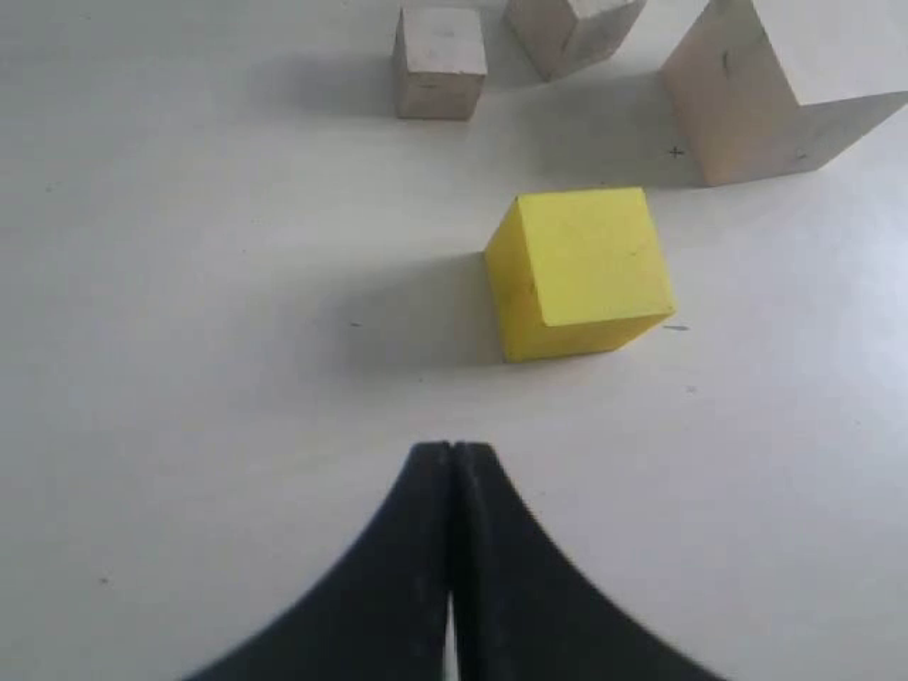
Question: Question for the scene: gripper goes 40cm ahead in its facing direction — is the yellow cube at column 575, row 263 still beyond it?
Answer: no

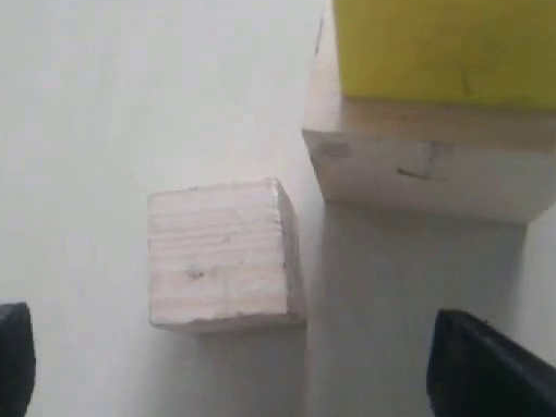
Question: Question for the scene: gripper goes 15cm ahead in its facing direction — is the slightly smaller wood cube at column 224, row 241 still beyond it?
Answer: no

